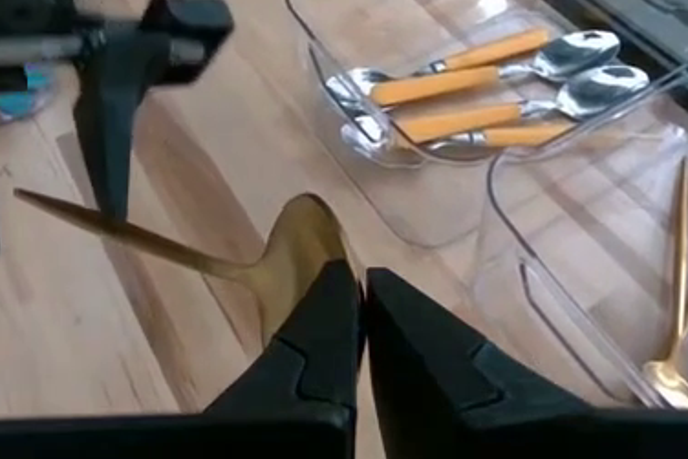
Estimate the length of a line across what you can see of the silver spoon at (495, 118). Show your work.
Real size: about 18.1 cm
Edges: (410, 142), (649, 77)
Size in the image = sqrt((649 - 410)^2 + (142 - 77)^2) = 248 px
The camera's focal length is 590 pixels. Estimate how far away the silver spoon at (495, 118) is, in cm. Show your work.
Depth = focal length * real size / size in the image = 590 * 18.1 / 248 = 43.1 cm
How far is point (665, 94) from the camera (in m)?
0.435
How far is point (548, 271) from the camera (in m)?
0.359
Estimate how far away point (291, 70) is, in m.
0.459
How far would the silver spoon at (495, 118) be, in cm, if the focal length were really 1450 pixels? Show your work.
Depth = focal length * real size / size in the image = 1450 * 18.1 / 248 = 105.8 cm
